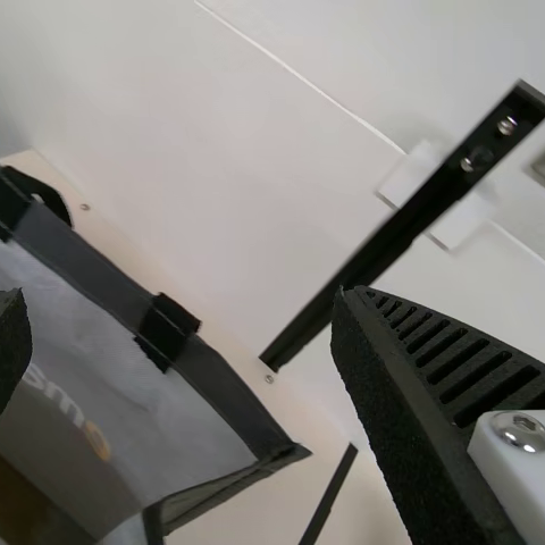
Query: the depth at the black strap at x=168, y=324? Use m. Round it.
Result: 0.22 meters
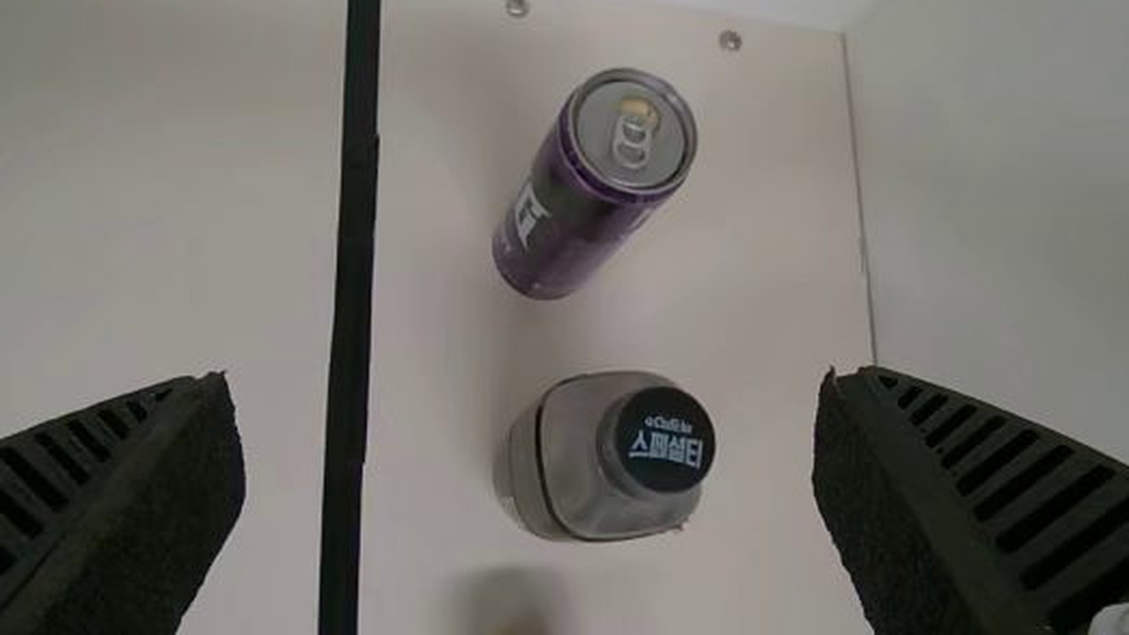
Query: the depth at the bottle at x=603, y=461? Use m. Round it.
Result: 0.30 meters
